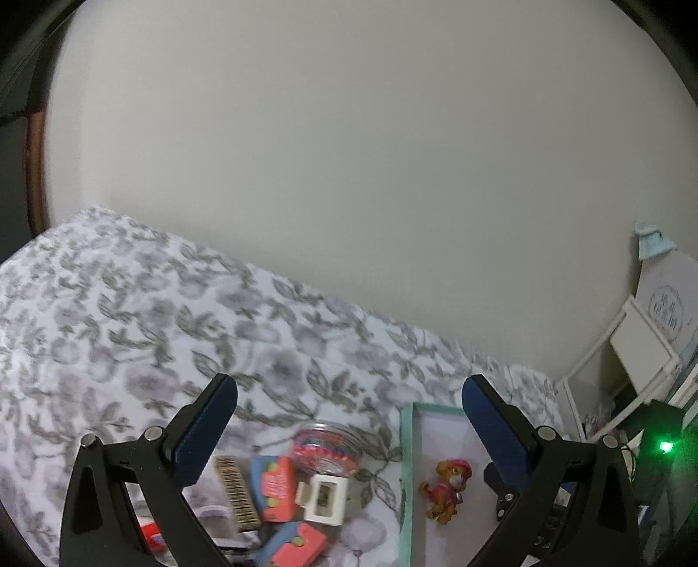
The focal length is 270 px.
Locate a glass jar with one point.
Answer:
(326, 446)

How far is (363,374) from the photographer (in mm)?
359

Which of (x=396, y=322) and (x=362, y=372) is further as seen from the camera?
(x=396, y=322)

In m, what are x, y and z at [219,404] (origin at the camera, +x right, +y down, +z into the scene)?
(-0.049, 0.039, 0.088)

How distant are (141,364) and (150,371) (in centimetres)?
1.8

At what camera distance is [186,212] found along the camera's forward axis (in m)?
0.46

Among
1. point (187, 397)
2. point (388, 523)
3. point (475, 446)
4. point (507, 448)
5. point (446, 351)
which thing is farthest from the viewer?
point (446, 351)

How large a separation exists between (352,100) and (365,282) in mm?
311

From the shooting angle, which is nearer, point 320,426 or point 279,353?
point 320,426

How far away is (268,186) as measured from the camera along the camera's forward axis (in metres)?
0.42

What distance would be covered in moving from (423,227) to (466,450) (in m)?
0.34

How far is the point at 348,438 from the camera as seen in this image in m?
0.23

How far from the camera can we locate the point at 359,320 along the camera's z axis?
450 mm

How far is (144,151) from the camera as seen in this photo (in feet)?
1.34

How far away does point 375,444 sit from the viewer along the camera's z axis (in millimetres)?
287

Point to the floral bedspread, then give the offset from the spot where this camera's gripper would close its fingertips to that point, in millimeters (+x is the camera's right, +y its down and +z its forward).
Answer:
(130, 331), offset (-302, 9, 151)

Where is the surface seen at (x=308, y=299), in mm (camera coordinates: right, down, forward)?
(-67, 0, 453)

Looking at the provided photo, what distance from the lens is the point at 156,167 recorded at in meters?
0.42

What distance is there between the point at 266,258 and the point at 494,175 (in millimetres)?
425
